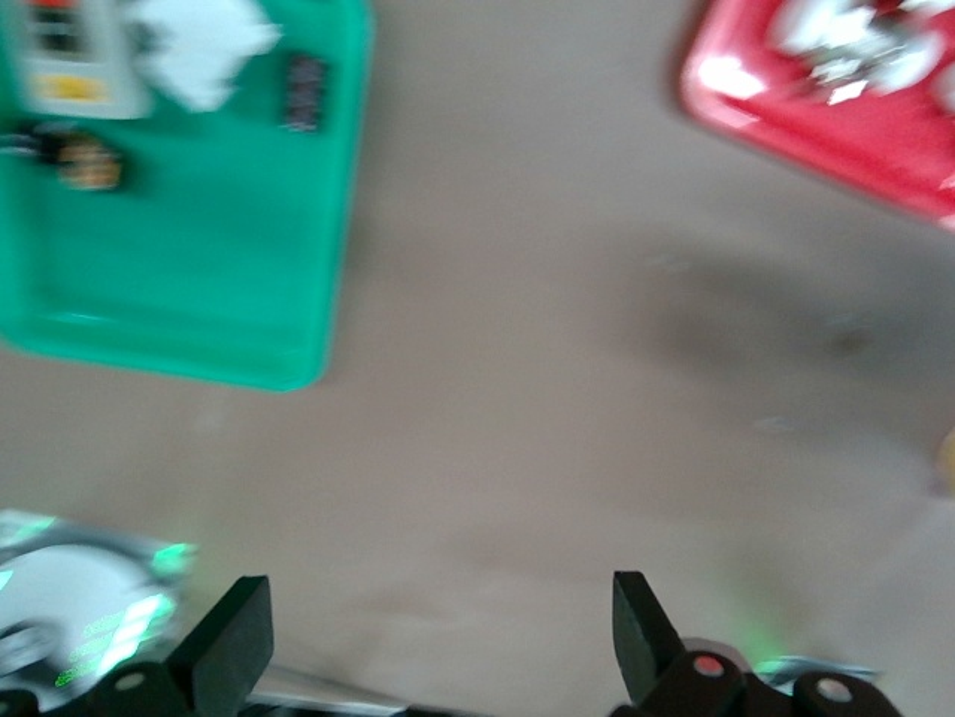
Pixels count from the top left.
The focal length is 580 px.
How far should you strafe to line up with the green tray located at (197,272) (millimeters)? Leave out the unit. Count right as positive. Answer: -232
How much up-down offset separates the green tray from the TCP's approach line in the tool frame (millimeters)? Leave out the unit. Count down as positive. Answer: -112
Please estimate how far the green tray lies ahead of the gripper tips along its pointing axis. (in millimeters) Leave out the unit. Answer: 334
